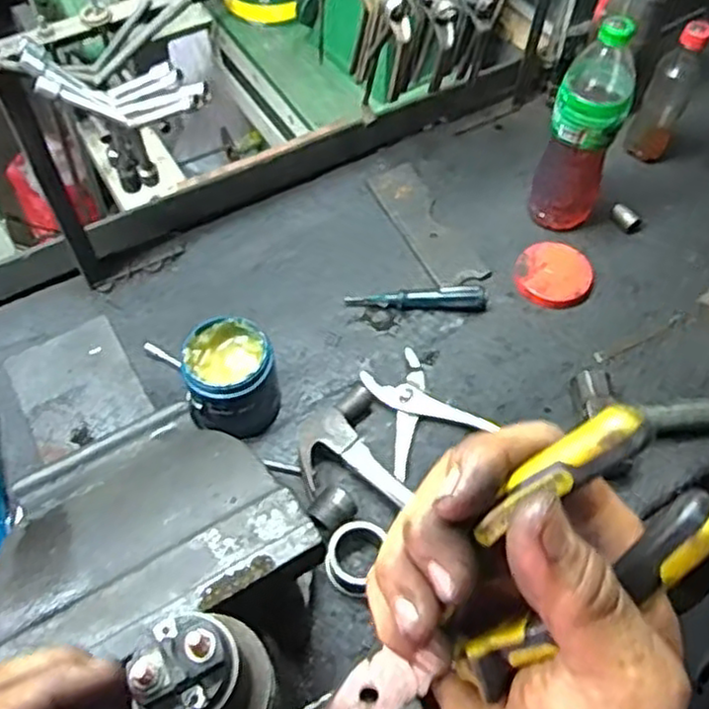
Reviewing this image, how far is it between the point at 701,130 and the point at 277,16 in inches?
27.34

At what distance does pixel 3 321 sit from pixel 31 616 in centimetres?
53.1

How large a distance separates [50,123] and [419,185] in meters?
0.577

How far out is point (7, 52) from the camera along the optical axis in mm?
611

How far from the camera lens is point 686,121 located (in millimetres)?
1056

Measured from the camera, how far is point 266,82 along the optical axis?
124.9cm

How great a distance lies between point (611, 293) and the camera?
0.883 metres

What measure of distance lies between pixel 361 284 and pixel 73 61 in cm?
40.1

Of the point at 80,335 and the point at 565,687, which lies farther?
the point at 80,335

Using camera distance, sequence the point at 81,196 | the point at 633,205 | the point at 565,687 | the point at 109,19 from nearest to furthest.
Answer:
the point at 565,687
the point at 109,19
the point at 633,205
the point at 81,196

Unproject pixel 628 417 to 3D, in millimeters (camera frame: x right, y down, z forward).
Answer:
(78, 18, 203)

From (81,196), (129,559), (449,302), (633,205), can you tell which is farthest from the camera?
(81,196)

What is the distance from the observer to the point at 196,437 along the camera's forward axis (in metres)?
0.537

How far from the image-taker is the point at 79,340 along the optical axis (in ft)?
2.160

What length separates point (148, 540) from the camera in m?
0.450

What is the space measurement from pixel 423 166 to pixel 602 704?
87.9cm

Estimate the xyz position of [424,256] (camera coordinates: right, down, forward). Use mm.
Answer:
(88, -125, 912)

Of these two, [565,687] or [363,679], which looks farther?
[363,679]

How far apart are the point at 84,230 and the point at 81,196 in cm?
47.1

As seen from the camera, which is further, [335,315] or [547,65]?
[547,65]

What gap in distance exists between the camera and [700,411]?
77.0 cm

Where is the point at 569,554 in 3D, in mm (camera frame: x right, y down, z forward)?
(59, 55, 198)

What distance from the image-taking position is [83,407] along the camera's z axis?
625 millimetres
